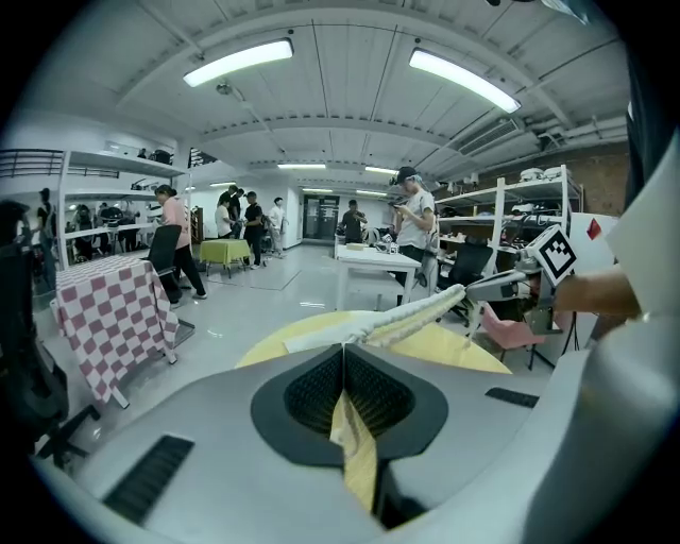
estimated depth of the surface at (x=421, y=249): 1.457 metres
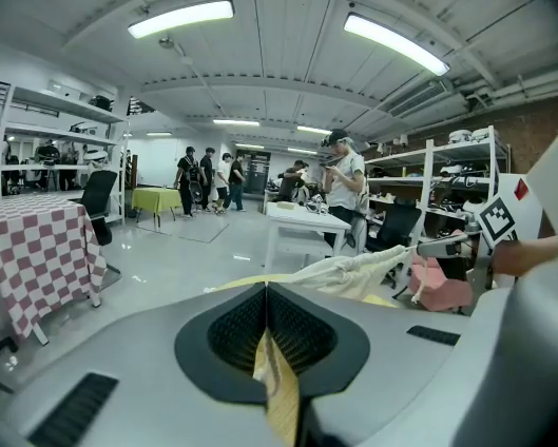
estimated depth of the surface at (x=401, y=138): 2.402 metres
